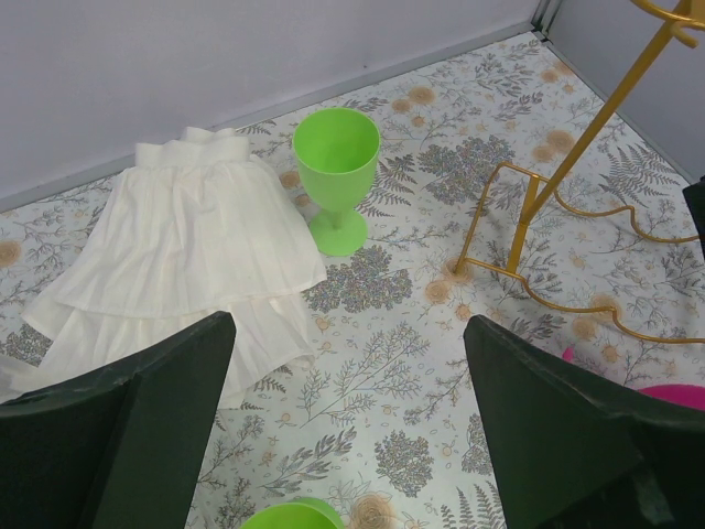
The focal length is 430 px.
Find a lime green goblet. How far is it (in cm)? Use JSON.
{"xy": [336, 140], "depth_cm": 44.5}
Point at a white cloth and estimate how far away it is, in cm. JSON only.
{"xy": [199, 234], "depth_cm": 47.5}
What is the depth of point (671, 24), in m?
0.261
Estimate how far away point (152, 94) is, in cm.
55.2
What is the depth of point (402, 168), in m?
0.600
